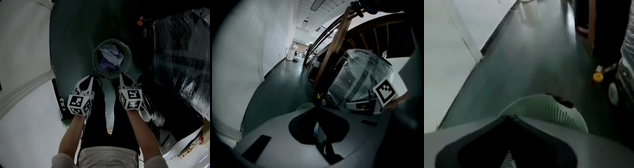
[request] Would you say the spot at <483, 74> is behind the basket seen at <546, 109>, depth-wise, from the camera's view? Write 1 for yes and 0 for no.
[reply] 1
[request] Would you say the spot at <476, 21> is behind the spot at <609, 116>, depth-wise, from the camera's view? Write 1 for yes and 0 for no.
[reply] 1
[request] Would you say the spot at <525, 66> is behind the spot at <481, 21>, depth-wise, from the camera's view? Write 1 for yes and 0 for no.
[reply] 0
